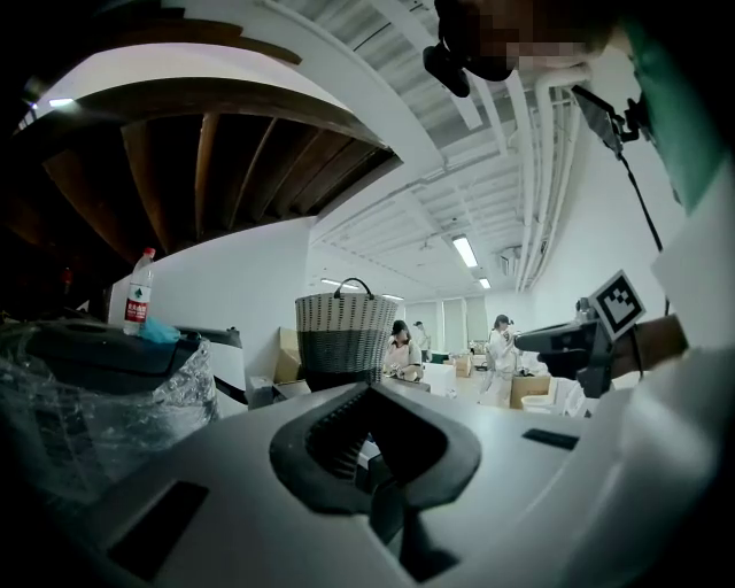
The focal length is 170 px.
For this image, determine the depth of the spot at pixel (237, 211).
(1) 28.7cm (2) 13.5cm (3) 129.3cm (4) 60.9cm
3
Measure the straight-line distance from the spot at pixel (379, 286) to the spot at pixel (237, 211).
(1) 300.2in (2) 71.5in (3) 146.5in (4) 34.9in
3
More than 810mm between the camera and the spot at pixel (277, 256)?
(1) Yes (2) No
1
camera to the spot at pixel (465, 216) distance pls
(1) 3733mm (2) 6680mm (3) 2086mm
3
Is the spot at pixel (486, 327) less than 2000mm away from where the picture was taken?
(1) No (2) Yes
1
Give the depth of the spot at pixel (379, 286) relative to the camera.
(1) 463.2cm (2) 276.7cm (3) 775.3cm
1
